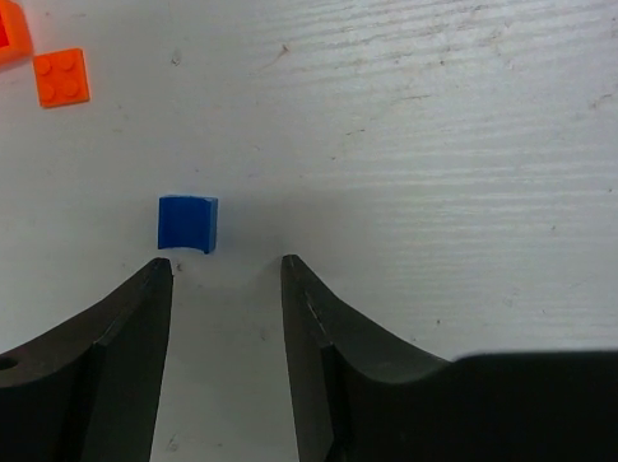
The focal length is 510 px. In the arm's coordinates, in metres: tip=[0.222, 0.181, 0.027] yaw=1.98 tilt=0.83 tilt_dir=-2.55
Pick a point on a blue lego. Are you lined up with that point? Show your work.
Blue lego: at (187, 218)
Where the gripper would land, going straight down: (230, 263)
Offset right in the picture ~ -0.011 m
Offset up in the picture ~ 0.015 m
Picture right, in the arm's axes = (cos(yaw), sin(yaw)) = (cos(1.98), sin(1.98)) = (-0.398, 0.917)
Picture up, in the arm's axes = (-sin(yaw), cos(yaw)) = (-0.917, -0.398)
Move = offset right * picture right + offset up * picture up = -0.011 * (-0.398, 0.917) + 0.015 * (-0.917, -0.398) = (-0.009, -0.016) m
Target = tip + move = (0.222, 0.181) + (-0.009, -0.016) = (0.213, 0.165) m
Length of the move = sqrt((-0.009)**2 + (-0.016)**2) = 0.018 m
Lined up (within 0.02 m)? 0.018 < 0.02, so yes
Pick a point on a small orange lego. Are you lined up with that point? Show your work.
Small orange lego: at (60, 77)
Where the gripper would land, going straight down: (230, 263)
Offset right in the picture ~ -0.051 m
Offset up in the picture ~ 0.058 m
Picture right, in the arm's axes = (cos(yaw), sin(yaw)) = (cos(1.98), sin(1.98)) = (-0.398, 0.917)
Picture up, in the arm's axes = (-sin(yaw), cos(yaw)) = (-0.917, -0.398)
Move = offset right * picture right + offset up * picture up = -0.051 * (-0.398, 0.917) + 0.058 * (-0.917, -0.398) = (-0.033, -0.070) m
Target = tip + move = (0.222, 0.181) + (-0.033, -0.070) = (0.189, 0.111) m
Length of the move = sqrt((-0.033)**2 + (-0.070)**2) = 0.077 m
Lined up (within 0.02 m)? 0.077 >= 0.02, so no
